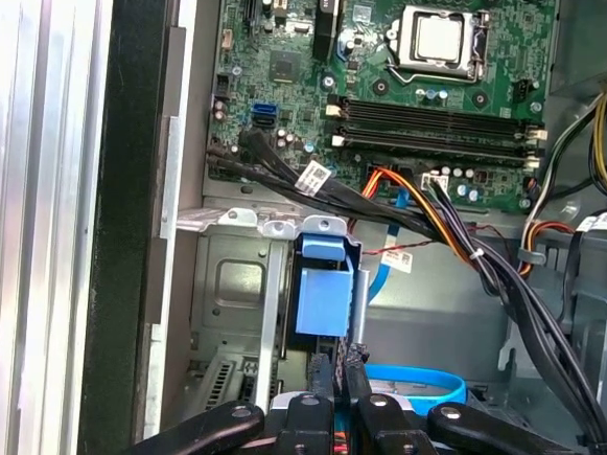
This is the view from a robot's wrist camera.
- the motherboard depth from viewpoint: 29.8 centimeters
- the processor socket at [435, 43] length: 7.1 centimeters
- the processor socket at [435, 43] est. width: 4.8 centimeters
